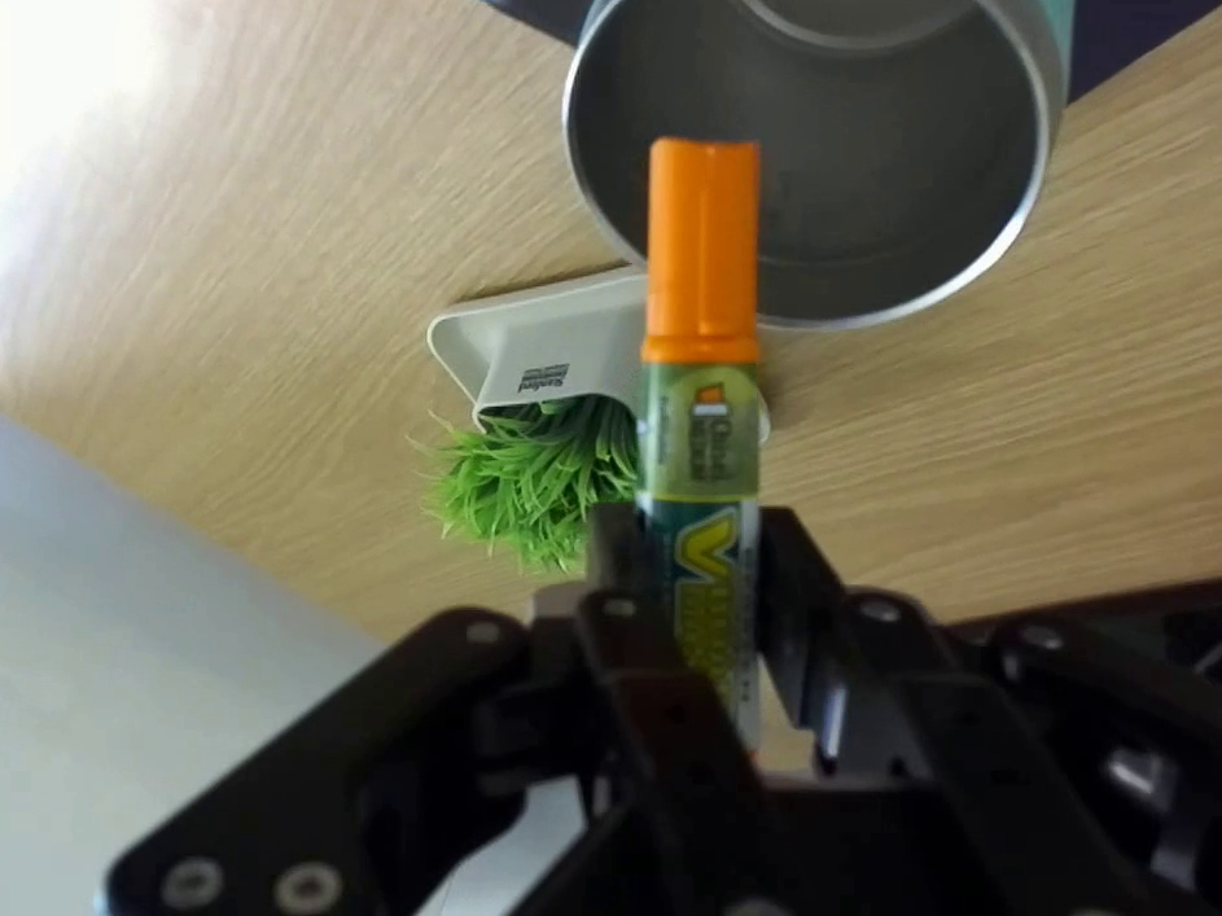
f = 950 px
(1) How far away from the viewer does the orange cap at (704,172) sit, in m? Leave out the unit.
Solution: 0.150
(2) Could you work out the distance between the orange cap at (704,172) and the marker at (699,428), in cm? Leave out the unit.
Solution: 4.0
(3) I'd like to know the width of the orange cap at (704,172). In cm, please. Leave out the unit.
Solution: 1.7
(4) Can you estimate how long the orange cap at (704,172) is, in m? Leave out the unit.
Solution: 0.035
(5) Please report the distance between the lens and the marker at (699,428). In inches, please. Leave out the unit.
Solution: 5.9
